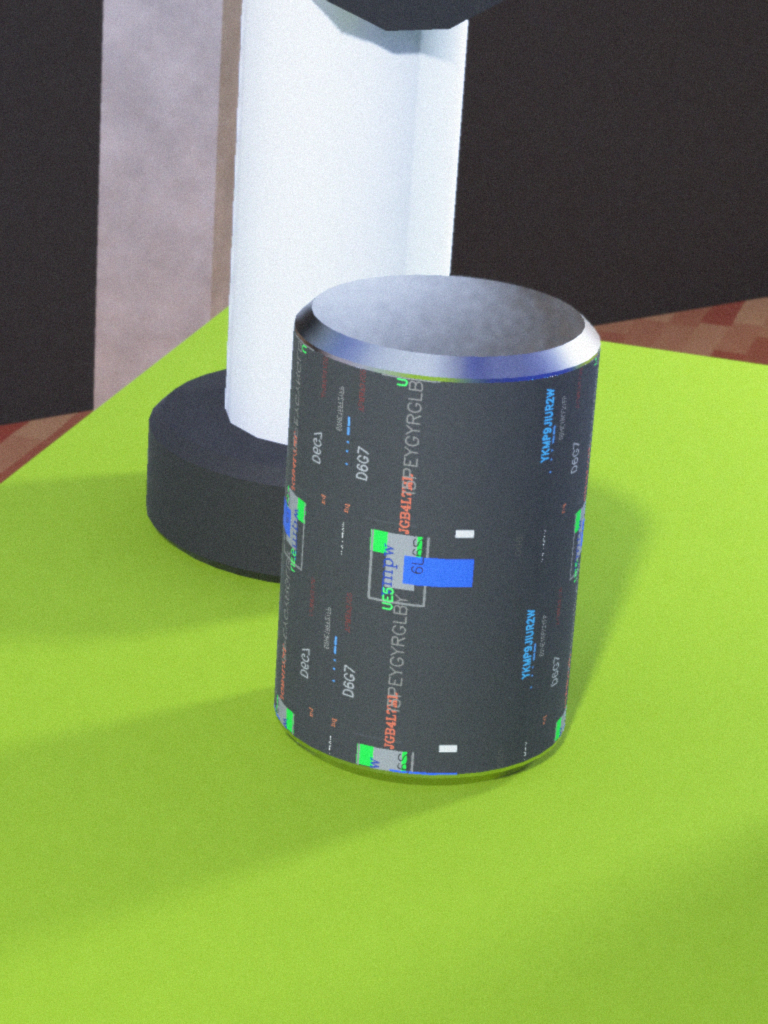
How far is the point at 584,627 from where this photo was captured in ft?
2.502

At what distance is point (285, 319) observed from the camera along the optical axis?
77.2 cm

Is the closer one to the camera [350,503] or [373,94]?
[350,503]

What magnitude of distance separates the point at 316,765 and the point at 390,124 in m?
0.187

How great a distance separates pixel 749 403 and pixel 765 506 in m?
0.102

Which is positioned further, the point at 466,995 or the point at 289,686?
the point at 289,686

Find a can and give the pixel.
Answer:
(433,525)

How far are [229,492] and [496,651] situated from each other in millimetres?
143

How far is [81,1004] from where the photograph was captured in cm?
56.3

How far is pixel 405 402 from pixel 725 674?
15.8 cm

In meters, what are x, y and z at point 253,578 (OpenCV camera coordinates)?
(-0.037, 0.019, 0.781)

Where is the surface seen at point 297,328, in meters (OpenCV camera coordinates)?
(-0.021, -0.044, 0.651)

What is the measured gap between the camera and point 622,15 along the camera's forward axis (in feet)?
13.455

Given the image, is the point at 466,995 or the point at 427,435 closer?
the point at 466,995

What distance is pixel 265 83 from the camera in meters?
0.755

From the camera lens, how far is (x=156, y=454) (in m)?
0.794

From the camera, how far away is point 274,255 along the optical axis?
0.768 metres

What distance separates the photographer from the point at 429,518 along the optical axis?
2.087 ft
